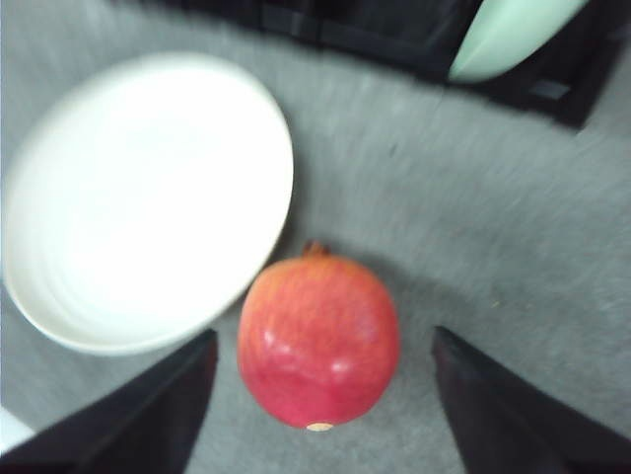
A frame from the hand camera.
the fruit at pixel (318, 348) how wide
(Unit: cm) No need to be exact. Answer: about 7 centimetres
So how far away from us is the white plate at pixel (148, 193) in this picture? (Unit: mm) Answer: about 308 millimetres
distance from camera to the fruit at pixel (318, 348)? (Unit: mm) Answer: about 179 millimetres
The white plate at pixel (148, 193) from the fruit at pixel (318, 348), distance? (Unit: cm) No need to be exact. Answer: about 19 centimetres
